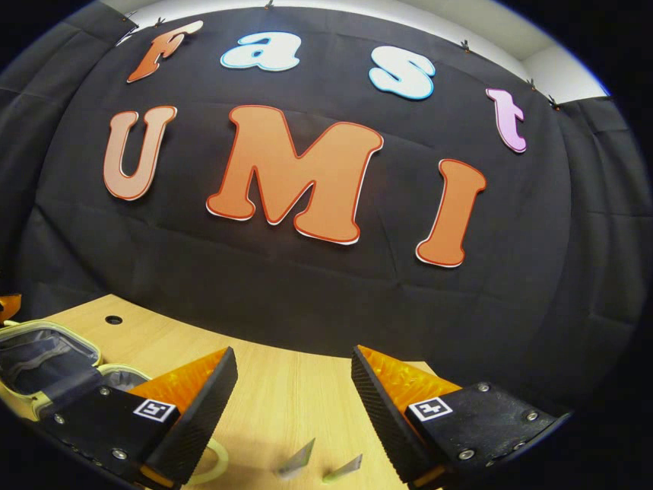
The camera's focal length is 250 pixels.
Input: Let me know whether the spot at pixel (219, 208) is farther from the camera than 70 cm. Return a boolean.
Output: false
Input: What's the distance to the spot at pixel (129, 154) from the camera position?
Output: approximately 48.1 cm
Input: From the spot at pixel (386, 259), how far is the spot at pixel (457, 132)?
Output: approximately 43.9 cm
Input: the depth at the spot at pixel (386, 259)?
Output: approximately 58.1 cm
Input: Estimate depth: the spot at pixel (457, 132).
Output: approximately 52.0 cm
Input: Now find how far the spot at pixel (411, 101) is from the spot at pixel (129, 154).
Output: approximately 79.8 cm
